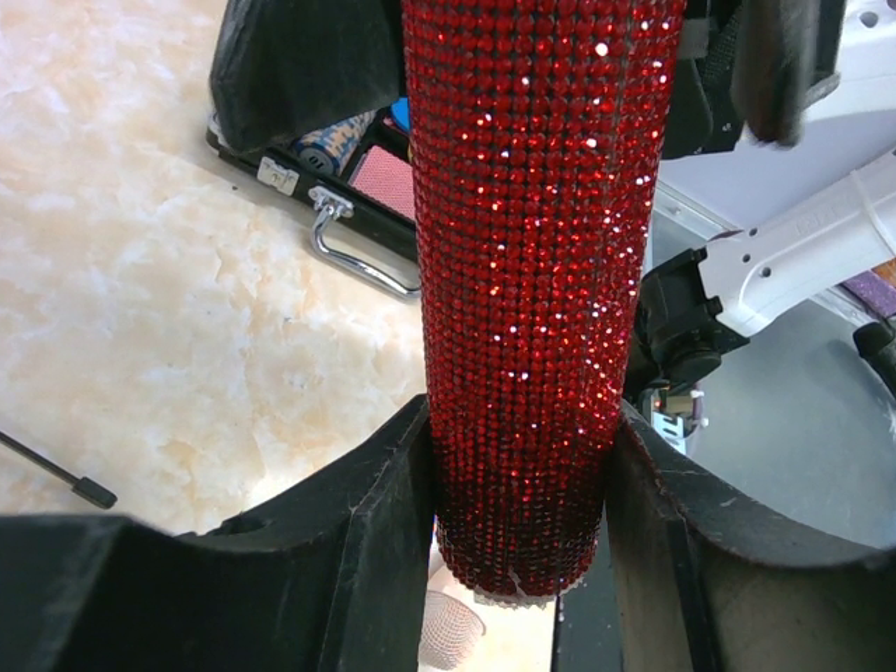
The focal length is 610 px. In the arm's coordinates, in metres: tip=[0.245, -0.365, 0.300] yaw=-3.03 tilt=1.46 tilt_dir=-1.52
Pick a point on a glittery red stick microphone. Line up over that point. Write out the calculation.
Glittery red stick microphone: pixel (539, 76)
Where the gripper would land: (295, 597)
Offset right in the image: about -0.040 m (as if seen from straight overhead; perspective puts the point's pixel right of the landing spot)
Offset up in the image: about 0.002 m
Image right, in the arm's axes = (cos(yaw), sin(yaw)) = (cos(-3.03), sin(-3.03)) = (-0.994, -0.111)
Image up, in the arm's axes = (-sin(yaw), cos(yaw)) = (0.111, -0.994)
Move = offset right * image right + offset up * image up = -0.040 * (-0.994, -0.111) + 0.002 * (0.111, -0.994) = (0.040, 0.002) m
Target = tip + move = (0.245, -0.365) + (0.040, 0.002) = (0.285, -0.363) m
Length of the move = sqrt(0.040^2 + 0.002^2) = 0.040 m
Already lined up (within 0.02 m)? 0.040 >= 0.02, so no
